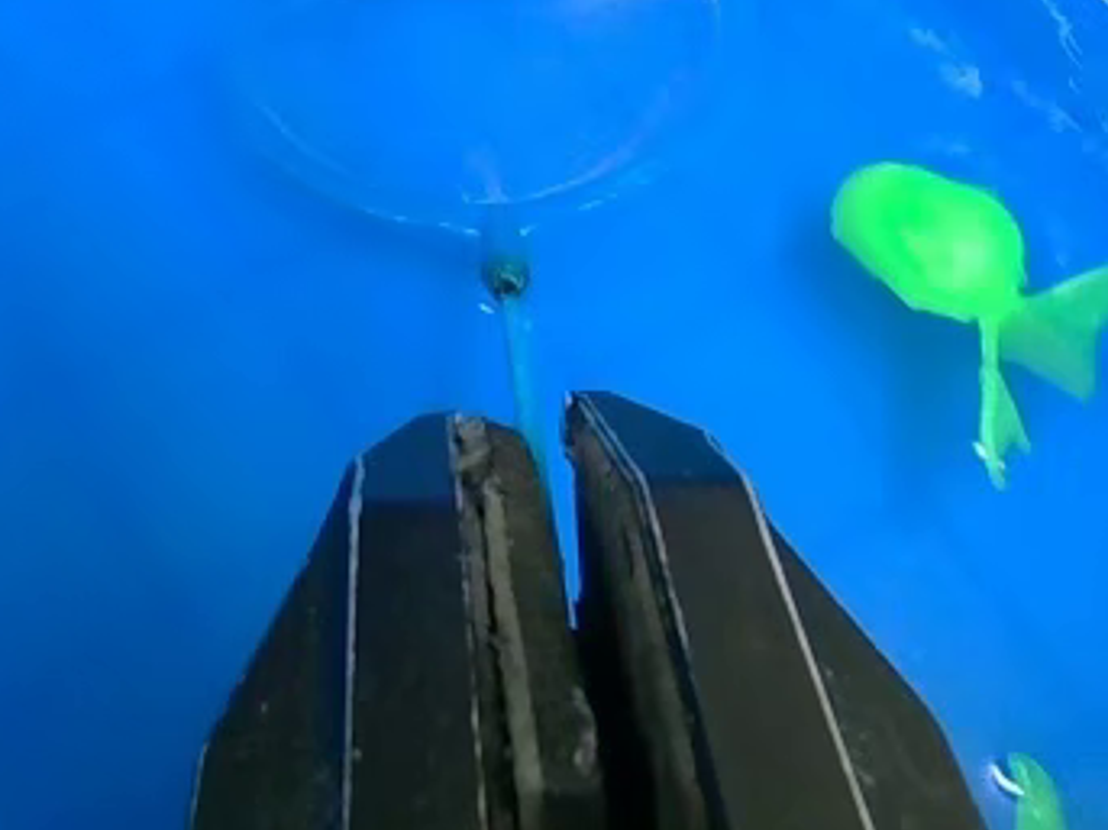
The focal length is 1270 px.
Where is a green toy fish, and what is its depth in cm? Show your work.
Position in the image: (931, 234)
Opposite edges: (859, 172), (1091, 396)
Apparent size = sqrt((1091 - 859)^2 + (396 - 172)^2) = 322 px
True size ≈ 4.0 cm
Distance from the camera = focal length * true size / apparent size = 1270 * 4.0 / 322 = 15.8 cm
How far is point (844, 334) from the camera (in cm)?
16.1
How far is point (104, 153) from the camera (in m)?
0.171
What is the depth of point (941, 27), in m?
0.182
